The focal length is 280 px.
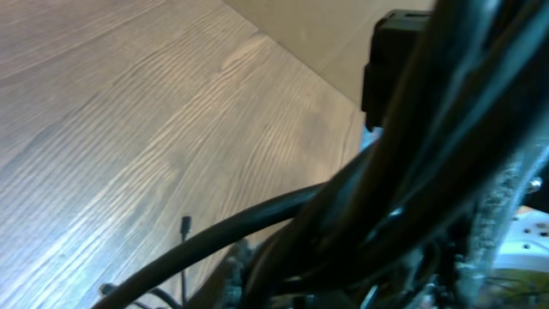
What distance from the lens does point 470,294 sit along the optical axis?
6.4 cm

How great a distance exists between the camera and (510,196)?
0.215ft

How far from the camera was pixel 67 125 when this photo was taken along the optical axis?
42.4 cm

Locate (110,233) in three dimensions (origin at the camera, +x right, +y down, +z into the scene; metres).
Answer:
(-0.230, 0.109, 0.385)

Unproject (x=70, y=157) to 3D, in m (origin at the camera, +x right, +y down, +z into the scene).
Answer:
(-0.301, 0.004, 0.406)

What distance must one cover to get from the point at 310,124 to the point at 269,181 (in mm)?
232

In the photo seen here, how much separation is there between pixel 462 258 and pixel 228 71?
661 mm

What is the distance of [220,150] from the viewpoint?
1.790 feet

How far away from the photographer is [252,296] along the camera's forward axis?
0.07 metres

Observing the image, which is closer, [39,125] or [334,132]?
[39,125]

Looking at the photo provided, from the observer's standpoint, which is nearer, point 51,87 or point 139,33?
point 51,87

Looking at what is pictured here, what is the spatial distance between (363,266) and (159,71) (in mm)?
597

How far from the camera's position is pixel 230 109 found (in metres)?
0.61

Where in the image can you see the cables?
(403,154)

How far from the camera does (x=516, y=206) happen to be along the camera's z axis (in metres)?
0.07

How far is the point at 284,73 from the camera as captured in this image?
0.78 m

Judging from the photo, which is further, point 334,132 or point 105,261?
point 334,132

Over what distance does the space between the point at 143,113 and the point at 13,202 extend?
223 mm
